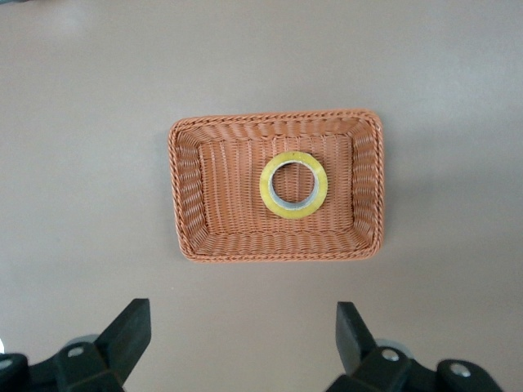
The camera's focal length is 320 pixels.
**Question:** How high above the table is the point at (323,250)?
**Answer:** approx. 47mm

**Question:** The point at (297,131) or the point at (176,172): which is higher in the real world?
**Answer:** the point at (176,172)

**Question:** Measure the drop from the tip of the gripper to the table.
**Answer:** approx. 426mm

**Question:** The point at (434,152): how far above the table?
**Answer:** approx. 0mm

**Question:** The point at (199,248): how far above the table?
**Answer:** approx. 45mm

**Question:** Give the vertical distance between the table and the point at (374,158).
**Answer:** approx. 56mm

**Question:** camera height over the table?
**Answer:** approx. 577mm

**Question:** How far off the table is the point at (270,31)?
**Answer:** approx. 0mm

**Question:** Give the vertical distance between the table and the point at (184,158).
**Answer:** approx. 36mm

